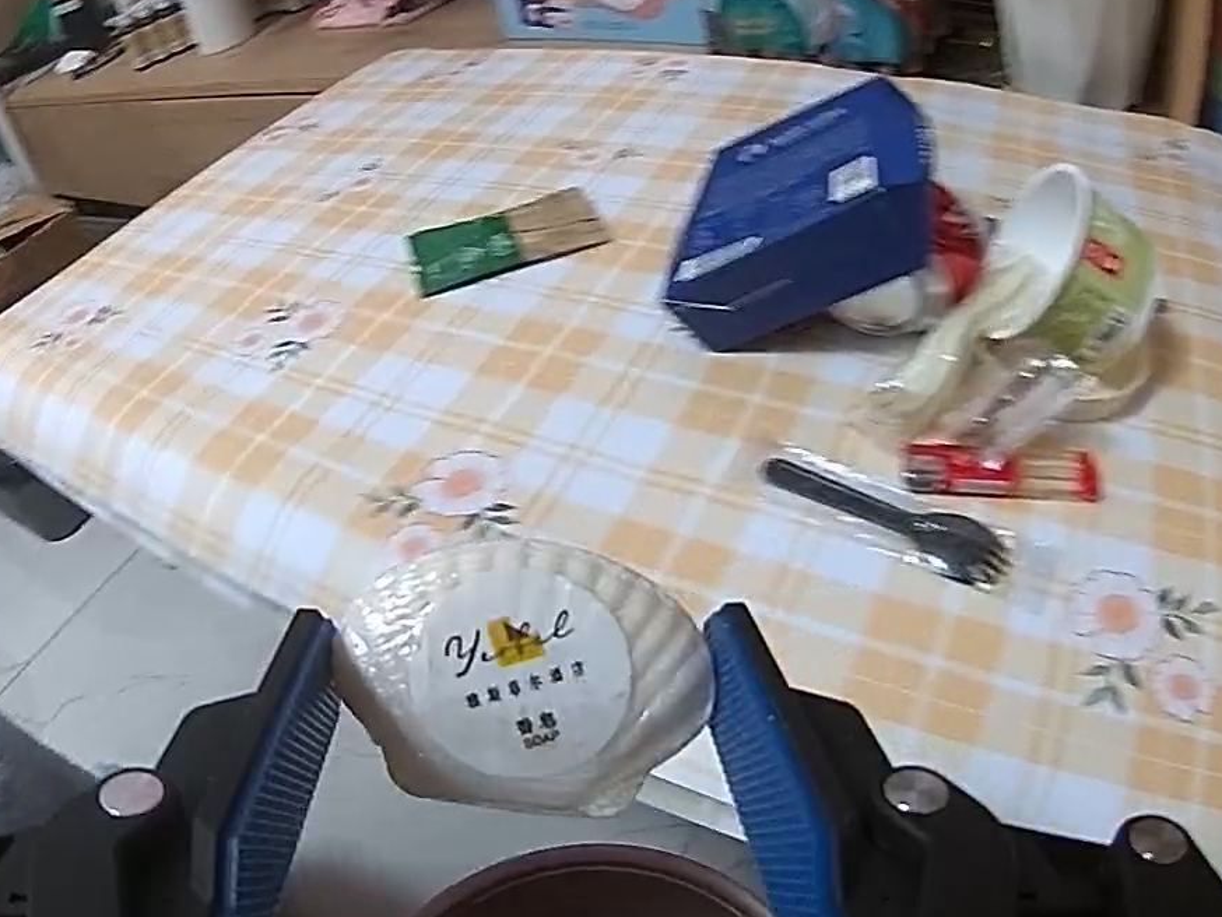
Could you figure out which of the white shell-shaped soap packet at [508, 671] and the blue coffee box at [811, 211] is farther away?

The blue coffee box is deeper.

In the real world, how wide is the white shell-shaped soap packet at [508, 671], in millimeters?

About 51 mm, judging by the image.

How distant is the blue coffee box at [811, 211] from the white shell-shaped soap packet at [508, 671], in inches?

I get 12.0 in.

